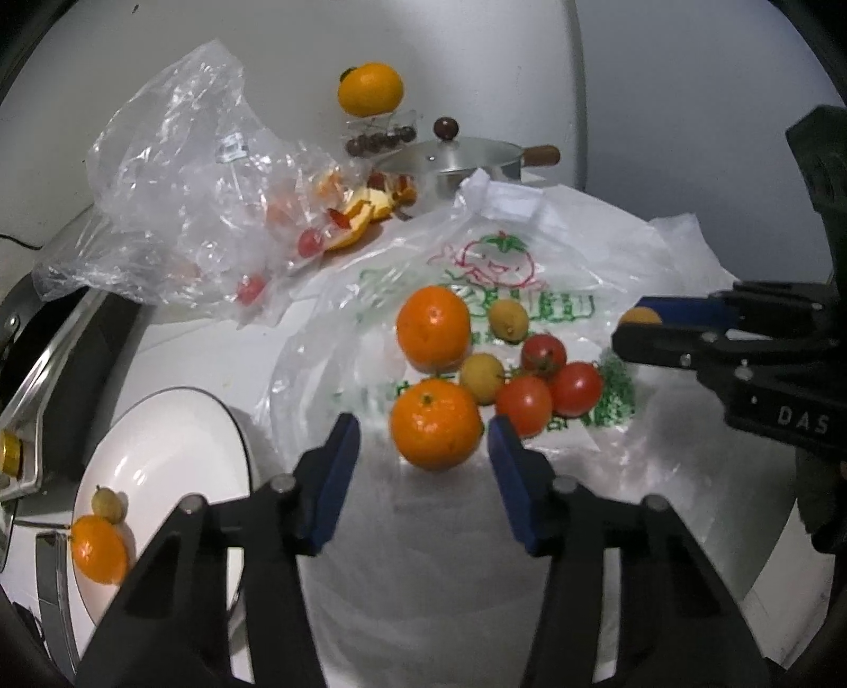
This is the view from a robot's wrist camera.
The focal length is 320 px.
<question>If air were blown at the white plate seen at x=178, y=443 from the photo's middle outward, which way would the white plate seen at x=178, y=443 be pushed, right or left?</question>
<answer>Left</answer>
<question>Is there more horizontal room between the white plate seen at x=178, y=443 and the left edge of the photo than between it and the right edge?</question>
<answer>No</answer>
